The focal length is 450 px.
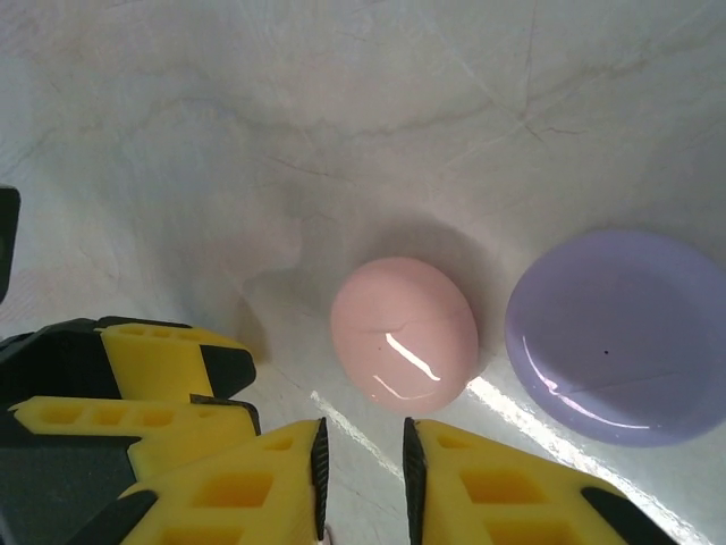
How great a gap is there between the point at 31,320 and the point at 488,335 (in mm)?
430

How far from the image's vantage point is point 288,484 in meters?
0.064

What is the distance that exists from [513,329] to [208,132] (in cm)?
15.5

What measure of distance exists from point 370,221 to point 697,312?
3.72 inches

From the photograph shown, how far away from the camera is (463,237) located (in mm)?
134

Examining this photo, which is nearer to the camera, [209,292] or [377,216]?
[377,216]

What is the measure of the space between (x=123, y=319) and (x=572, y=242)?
7.28 inches

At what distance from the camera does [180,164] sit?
0.214m

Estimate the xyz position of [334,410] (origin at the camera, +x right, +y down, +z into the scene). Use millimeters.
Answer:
(-10, 56, 182)

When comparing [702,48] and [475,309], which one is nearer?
[702,48]

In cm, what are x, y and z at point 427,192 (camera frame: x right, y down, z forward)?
(2.1, -2.5, 13.8)

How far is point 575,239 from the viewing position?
0.111m

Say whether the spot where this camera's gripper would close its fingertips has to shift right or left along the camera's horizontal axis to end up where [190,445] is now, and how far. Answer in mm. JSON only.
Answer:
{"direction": "left", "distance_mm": 48}

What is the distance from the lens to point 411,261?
5.43 inches

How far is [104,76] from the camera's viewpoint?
24.1 cm

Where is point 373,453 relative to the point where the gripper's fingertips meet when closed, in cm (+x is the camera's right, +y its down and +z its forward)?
(0.5, 3.5, 8.1)

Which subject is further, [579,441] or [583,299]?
[579,441]

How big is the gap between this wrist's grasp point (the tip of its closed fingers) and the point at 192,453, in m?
0.059

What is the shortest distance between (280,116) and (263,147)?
1.5cm

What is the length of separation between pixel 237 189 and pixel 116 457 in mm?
117

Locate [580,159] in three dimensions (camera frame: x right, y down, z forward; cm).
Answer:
(5.6, -2.9, 11.1)

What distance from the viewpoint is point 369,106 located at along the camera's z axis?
0.145 metres

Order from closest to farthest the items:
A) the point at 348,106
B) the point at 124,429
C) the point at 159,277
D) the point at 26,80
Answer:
the point at 124,429
the point at 348,106
the point at 159,277
the point at 26,80

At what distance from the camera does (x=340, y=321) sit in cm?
14.6

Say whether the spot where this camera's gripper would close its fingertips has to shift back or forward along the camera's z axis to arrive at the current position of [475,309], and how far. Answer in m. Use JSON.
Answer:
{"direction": "forward", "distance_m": 0.043}

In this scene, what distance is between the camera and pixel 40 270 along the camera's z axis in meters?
0.362

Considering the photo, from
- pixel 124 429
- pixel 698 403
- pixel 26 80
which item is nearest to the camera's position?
pixel 698 403
